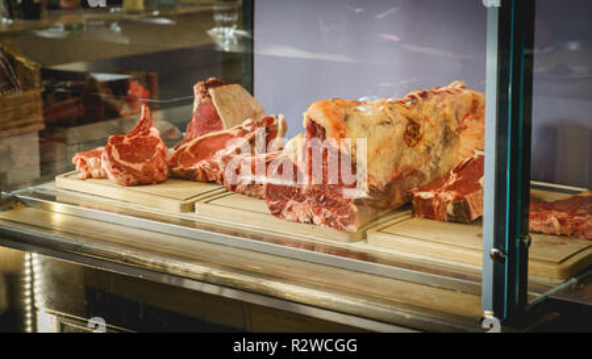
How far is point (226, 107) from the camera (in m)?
2.68
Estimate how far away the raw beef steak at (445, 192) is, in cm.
226.0
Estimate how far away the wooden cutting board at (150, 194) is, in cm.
258.7
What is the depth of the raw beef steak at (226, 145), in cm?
259.9
